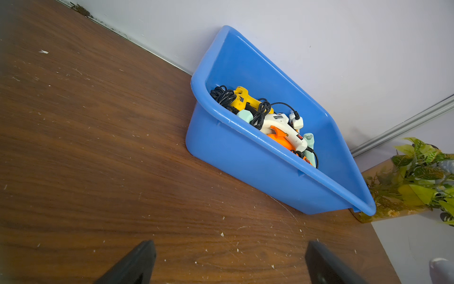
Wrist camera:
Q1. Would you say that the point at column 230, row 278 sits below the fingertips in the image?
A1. yes

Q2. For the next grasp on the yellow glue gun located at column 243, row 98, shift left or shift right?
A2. right

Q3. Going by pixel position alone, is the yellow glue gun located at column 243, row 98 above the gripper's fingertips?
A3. yes

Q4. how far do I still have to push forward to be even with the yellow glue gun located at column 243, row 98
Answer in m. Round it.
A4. 0.32

